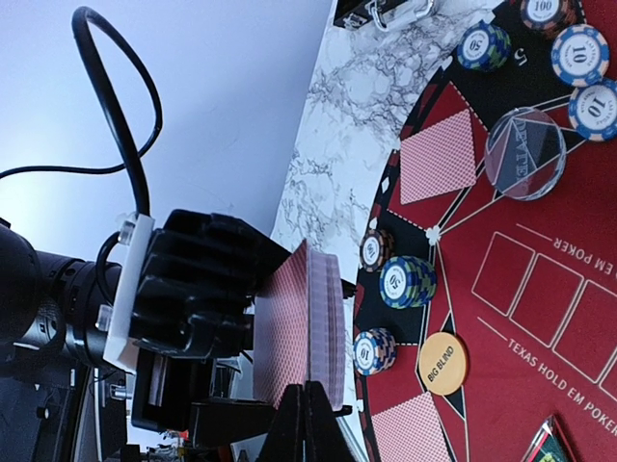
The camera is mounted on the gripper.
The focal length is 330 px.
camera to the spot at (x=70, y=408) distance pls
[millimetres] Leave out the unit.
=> 3574
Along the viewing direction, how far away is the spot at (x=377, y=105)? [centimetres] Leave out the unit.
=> 35.8
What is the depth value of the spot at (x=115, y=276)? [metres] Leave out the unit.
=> 0.145
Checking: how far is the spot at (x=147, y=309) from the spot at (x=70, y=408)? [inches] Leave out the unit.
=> 216.9
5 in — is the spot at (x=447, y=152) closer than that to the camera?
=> no
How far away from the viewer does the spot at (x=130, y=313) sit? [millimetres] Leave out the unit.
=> 71
